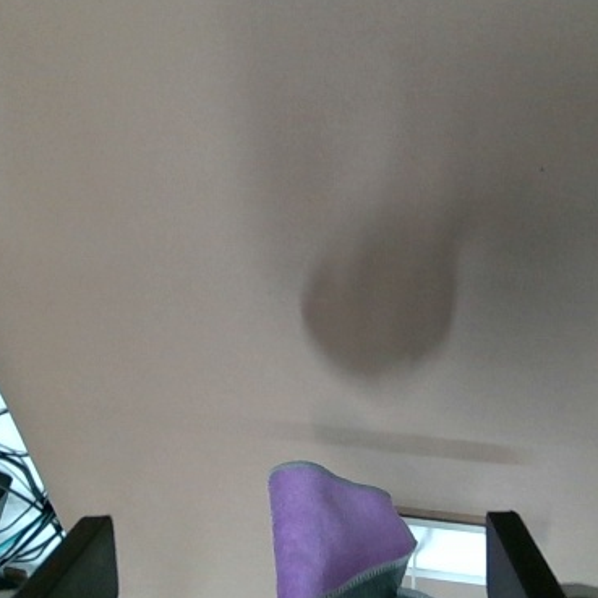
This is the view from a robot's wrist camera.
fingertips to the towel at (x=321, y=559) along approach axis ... 14.5 cm.
